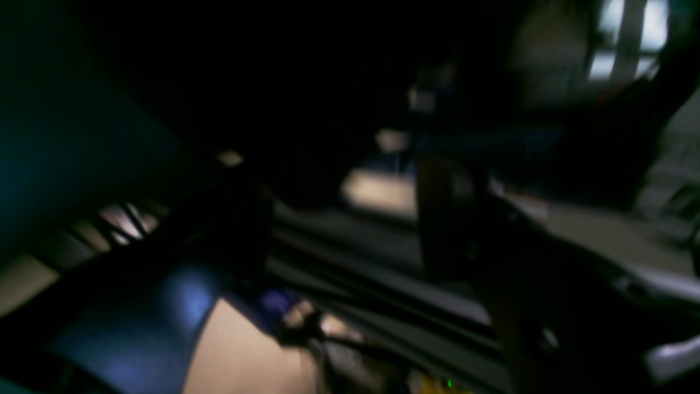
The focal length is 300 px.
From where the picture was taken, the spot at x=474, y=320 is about 13.0cm away.
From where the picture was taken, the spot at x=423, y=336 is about 14.4cm away.
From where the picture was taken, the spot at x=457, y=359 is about 13.6cm away.
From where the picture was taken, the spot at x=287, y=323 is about 23.6cm away.
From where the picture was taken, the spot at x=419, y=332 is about 14.5cm away.
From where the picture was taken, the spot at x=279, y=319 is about 23.6cm away.
